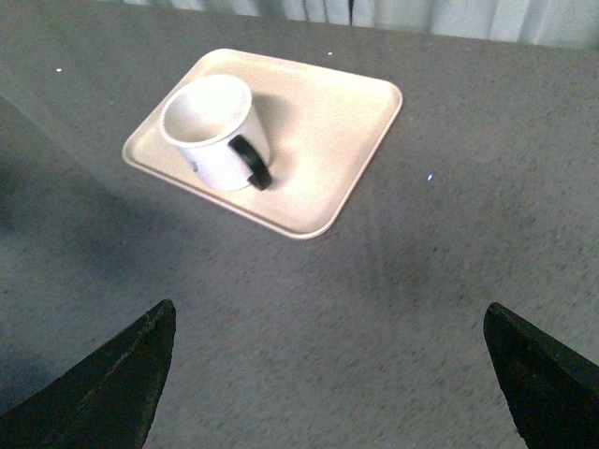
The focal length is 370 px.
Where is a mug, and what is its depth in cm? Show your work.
Pixel: (209, 119)
Opposite edges: (195, 80), (231, 190)
Size in the image = sqrt((231 - 195)^2 + (190 - 80)^2) = 116 px
Physical size: about 12.0 cm
Depth = focal length * physical size / size in the image = 370 * 12.0 / 116 = 38.3 cm
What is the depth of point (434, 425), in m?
0.272
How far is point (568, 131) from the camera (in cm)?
37.2
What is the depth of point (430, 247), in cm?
34.0
